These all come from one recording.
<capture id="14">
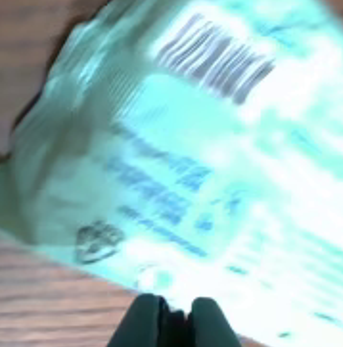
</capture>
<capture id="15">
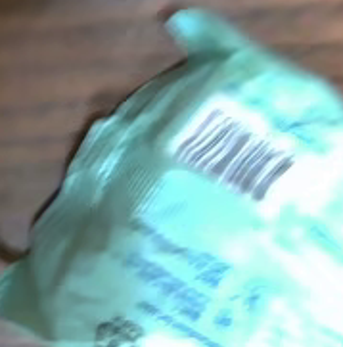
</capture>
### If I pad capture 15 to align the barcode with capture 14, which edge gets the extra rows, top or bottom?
bottom

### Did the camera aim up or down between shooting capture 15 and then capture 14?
down

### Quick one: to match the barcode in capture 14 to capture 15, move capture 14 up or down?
down

